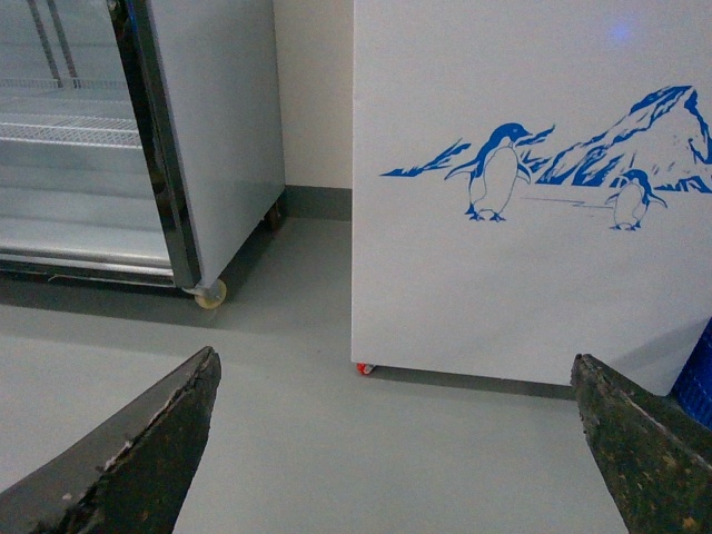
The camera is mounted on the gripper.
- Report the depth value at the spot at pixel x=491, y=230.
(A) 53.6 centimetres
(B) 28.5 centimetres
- A
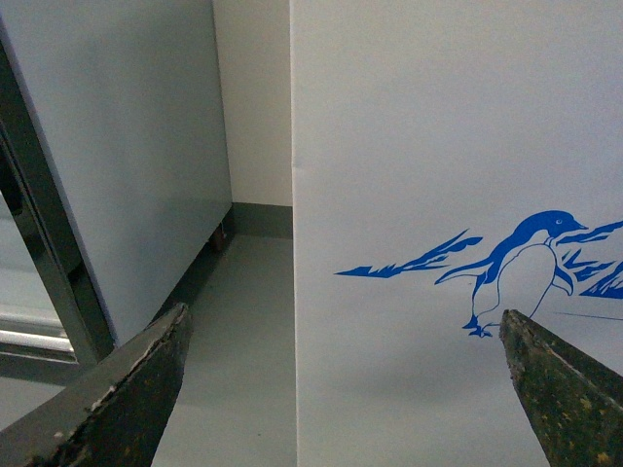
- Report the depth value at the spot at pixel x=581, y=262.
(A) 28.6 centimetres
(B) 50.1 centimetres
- A
